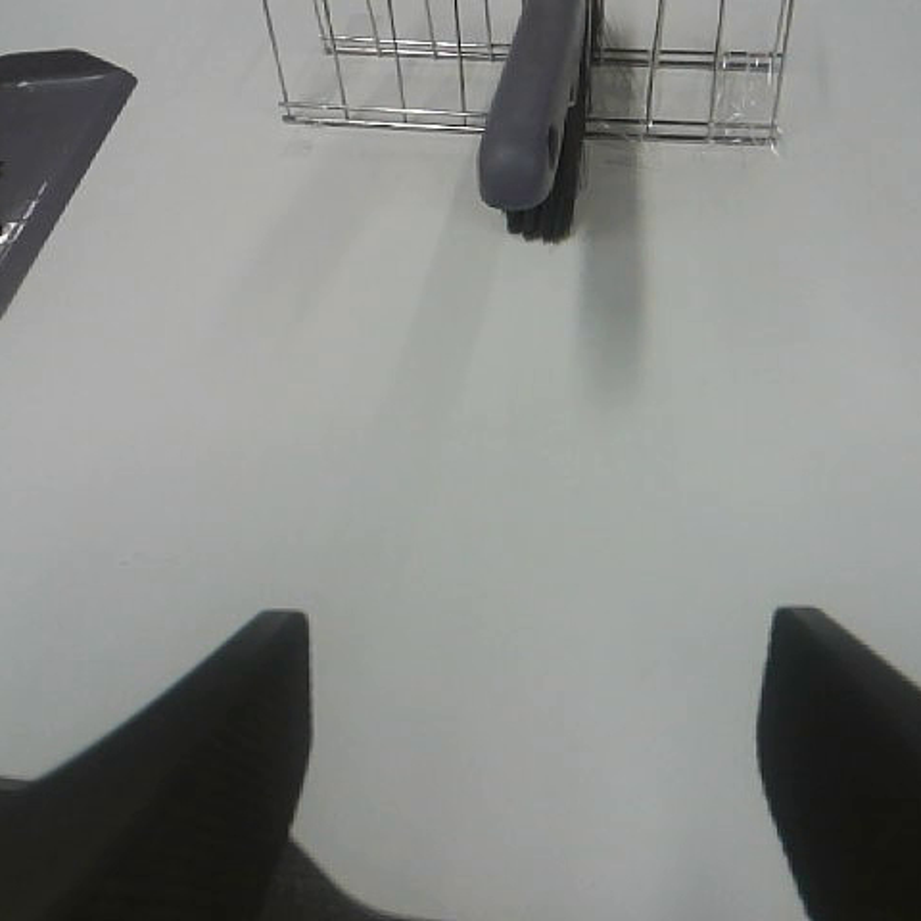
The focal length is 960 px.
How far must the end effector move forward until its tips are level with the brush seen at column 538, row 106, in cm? 28.0cm or so.
